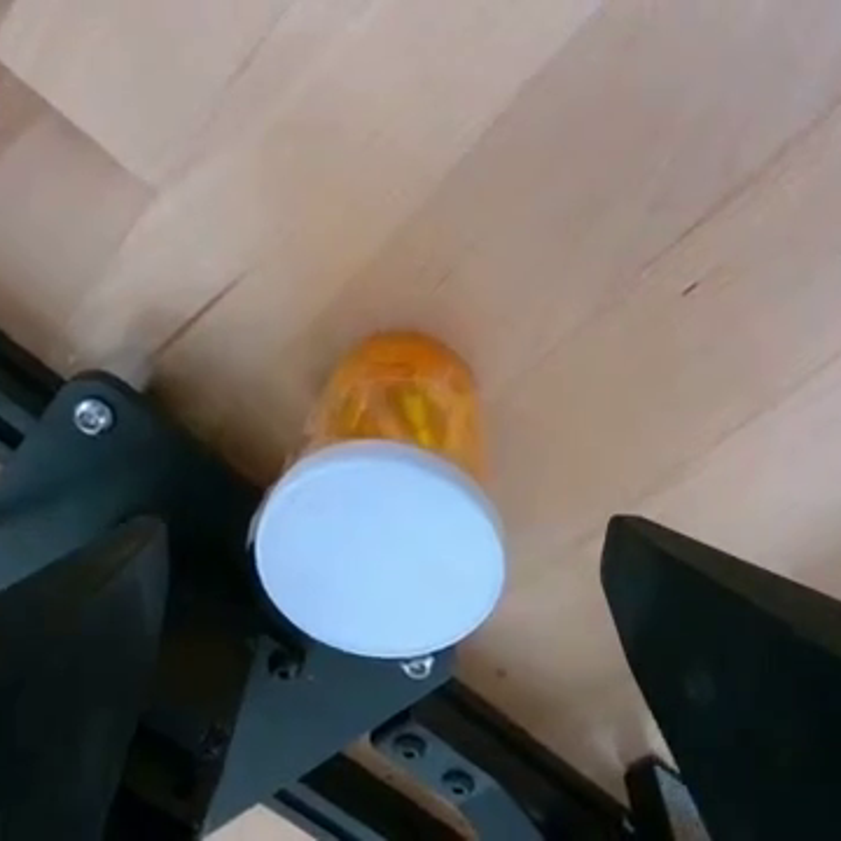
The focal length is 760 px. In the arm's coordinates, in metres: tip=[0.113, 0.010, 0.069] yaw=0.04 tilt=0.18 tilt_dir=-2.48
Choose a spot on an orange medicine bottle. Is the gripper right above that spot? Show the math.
Orange medicine bottle: at (381, 503)
Spot straight below the gripper: (392, 483)
Offset right in the picture ≈ -0.001 m
Offset up in the picture ≈ -0.004 m
Picture right, in the arm's axes = (cos(yaw), sin(yaw)) = (cos(0.04), sin(0.04)) = (0.999, 0.040)
Picture up, in the arm's axes = (-sin(yaw), cos(yaw)) = (-0.040, 0.999)
Move = offset right × picture right + offset up × picture up = -0.001 × (0.999, 0.040) + (-0.004) × (-0.040, 0.999) = (-0.001, -0.004) m
Goal = tip + move = (0.113, 0.010) + (-0.001, -0.004) = (0.112, 0.006) m
Distance to move = √((-0.001)² + (-0.004)²) = 0.004 m
Lined up (within 0.02 m)? 0.004 < 0.02, so yes
